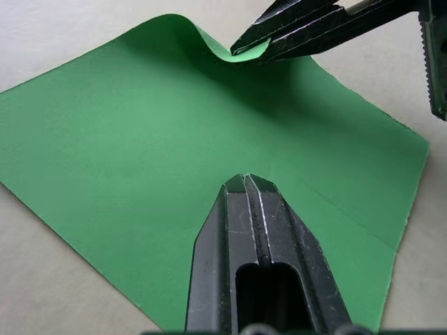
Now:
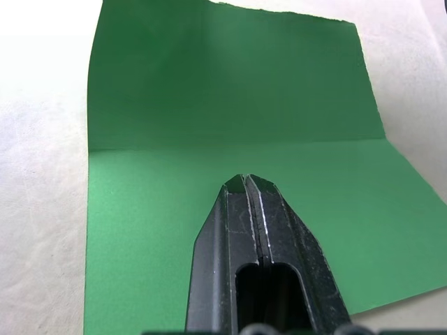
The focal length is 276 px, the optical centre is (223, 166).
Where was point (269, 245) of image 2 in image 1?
on the gripper
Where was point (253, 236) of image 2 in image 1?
on the gripper
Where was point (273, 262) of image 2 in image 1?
on the gripper
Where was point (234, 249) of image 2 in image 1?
on the gripper
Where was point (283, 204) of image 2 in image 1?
on the gripper
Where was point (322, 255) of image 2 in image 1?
on the gripper
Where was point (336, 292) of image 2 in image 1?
on the gripper
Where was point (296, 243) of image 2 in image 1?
on the gripper
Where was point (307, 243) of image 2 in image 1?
on the gripper
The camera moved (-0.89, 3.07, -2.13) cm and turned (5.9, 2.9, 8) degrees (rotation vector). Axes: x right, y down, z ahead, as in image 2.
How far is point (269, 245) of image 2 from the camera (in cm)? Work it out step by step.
In image 1: it moves with the camera, so can't triangulate
Depth by eye ≈ 6.1 cm
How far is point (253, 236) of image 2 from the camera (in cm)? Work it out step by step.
In image 1: it moves with the camera, so can't triangulate
Depth by eye ≈ 6.4 cm
